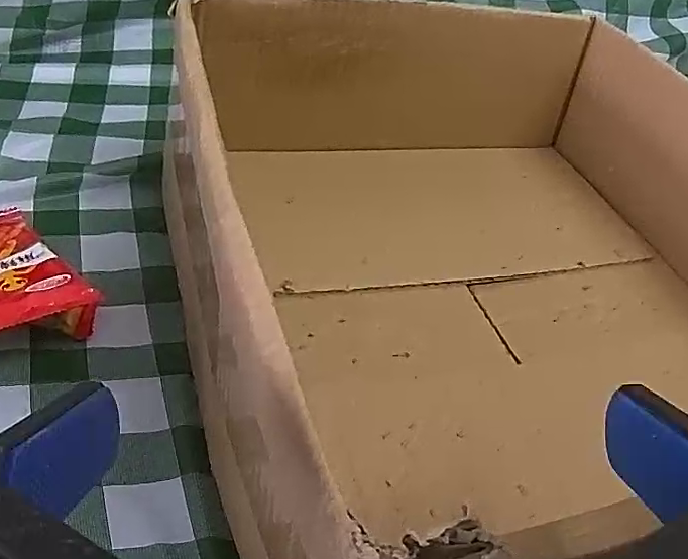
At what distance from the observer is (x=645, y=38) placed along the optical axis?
0.68 meters

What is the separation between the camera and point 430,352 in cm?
35.0

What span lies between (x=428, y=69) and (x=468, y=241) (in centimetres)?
11.5

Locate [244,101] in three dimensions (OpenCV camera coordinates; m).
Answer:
(-0.060, -0.105, 0.435)

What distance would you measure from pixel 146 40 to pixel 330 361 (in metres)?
0.38

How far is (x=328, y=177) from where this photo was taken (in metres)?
0.45

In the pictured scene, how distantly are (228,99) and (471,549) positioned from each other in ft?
1.12

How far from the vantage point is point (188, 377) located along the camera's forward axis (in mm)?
347

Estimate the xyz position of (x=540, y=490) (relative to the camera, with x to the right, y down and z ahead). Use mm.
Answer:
(81, 90, 299)

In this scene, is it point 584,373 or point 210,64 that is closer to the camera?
point 584,373

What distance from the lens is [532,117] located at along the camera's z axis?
500 mm

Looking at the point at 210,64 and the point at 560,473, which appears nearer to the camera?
the point at 560,473

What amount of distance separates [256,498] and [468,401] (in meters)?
0.14

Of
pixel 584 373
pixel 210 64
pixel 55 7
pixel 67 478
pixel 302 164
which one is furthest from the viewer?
pixel 55 7

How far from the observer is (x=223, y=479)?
283mm

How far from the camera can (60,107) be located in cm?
51.4

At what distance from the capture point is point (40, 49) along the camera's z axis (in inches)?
22.09

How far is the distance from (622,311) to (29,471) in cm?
34.7

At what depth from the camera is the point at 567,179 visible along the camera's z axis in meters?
0.49

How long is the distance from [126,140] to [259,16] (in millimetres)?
142

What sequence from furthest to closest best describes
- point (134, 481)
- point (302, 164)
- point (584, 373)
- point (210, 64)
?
point (302, 164), point (210, 64), point (584, 373), point (134, 481)

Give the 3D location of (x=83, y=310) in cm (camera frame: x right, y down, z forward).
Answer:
(-12.8, 1.7, 35.4)

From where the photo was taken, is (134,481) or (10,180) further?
(10,180)
